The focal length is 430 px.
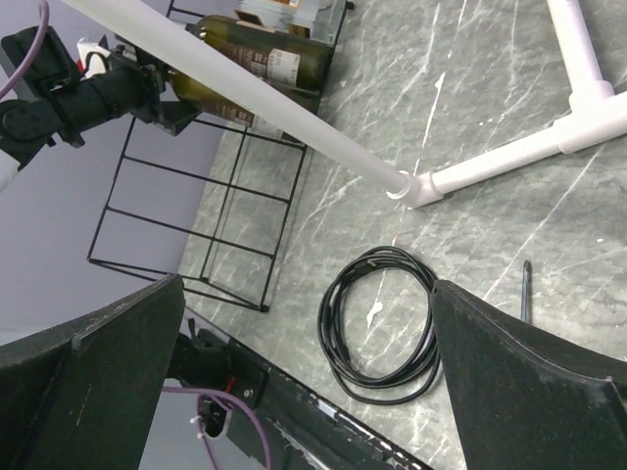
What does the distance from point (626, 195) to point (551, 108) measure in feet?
0.384

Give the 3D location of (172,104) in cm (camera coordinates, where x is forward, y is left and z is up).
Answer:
(63.4, 20.9, 19.5)

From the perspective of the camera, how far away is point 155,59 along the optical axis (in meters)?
0.550

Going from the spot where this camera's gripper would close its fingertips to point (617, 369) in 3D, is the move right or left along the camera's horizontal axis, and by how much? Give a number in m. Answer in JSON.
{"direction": "right", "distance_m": 0.055}

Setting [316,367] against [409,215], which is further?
[316,367]

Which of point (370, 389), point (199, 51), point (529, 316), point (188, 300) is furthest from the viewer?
point (188, 300)

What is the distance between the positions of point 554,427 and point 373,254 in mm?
447

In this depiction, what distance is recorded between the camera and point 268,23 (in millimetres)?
659

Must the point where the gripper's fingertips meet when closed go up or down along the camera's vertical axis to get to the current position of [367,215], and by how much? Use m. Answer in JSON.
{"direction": "up", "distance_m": 0.043}

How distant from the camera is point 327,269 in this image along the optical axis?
0.579 m

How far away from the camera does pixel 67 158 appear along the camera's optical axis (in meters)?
0.736

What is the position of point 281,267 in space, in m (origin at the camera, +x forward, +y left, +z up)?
(0.649, 0.048, -0.050)

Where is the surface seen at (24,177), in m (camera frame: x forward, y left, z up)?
(0.703, 0.475, 0.094)

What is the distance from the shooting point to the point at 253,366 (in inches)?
24.65

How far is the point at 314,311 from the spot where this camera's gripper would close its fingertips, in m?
0.435

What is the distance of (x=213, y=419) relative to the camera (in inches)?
25.82

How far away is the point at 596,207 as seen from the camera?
36.7 cm

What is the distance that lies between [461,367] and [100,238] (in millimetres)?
806

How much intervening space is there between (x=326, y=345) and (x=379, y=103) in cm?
33.5

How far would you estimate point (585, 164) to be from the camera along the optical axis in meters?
0.382

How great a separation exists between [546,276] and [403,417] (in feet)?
0.673

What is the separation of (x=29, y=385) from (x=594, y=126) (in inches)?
16.74

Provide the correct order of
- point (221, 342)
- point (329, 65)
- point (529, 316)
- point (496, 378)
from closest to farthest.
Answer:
1. point (496, 378)
2. point (529, 316)
3. point (329, 65)
4. point (221, 342)

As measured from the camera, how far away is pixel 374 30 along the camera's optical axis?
0.636m

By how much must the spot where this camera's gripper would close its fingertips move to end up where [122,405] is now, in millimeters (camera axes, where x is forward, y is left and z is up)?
(-42, 45, -25)

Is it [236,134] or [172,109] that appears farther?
[236,134]

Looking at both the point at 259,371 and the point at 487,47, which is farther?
the point at 259,371
